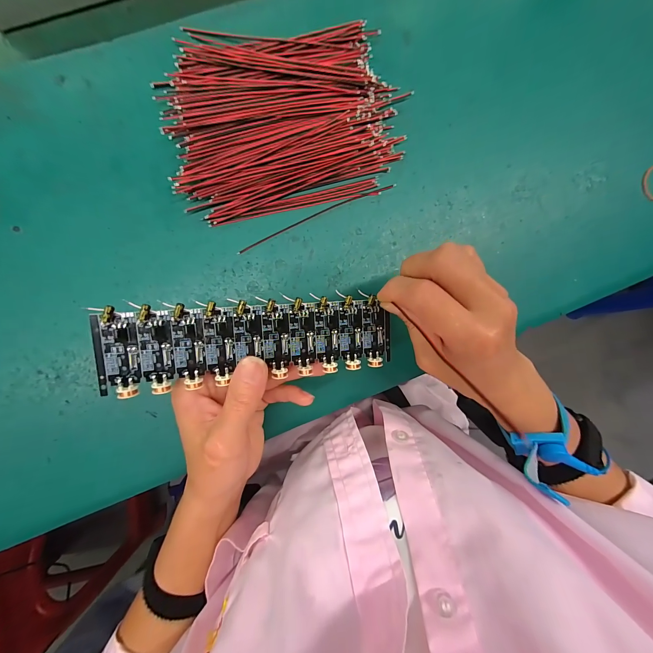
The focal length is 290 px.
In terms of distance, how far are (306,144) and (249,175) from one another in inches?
1.86

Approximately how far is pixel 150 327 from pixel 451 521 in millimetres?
199

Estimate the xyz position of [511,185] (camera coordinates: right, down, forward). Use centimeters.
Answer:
(15.7, -12.0, 24.3)

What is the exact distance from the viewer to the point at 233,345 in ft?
0.53

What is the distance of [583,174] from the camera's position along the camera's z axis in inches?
9.92

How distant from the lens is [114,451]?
0.731ft

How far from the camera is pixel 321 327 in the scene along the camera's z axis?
0.578 feet

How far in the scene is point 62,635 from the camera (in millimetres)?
561

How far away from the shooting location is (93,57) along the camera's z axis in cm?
19.6

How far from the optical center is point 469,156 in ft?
0.78

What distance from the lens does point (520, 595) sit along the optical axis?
0.13 meters

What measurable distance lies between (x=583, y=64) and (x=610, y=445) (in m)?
1.53

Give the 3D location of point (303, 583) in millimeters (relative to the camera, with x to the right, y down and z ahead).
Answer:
(-12, 133, 148)

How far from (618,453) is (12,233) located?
5.936 feet

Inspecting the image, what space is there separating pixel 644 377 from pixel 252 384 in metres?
1.66

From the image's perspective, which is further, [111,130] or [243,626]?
[111,130]

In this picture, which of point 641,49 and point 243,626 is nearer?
point 243,626

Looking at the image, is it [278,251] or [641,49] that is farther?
[641,49]

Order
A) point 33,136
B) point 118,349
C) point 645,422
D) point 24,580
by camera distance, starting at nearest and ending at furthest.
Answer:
point 118,349 → point 33,136 → point 24,580 → point 645,422

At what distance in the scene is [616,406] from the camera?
117.5 centimetres

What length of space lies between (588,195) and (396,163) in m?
0.18

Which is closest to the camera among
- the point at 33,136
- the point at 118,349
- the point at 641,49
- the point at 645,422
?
the point at 118,349

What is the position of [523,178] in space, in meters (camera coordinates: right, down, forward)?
(0.167, -0.126, 0.244)
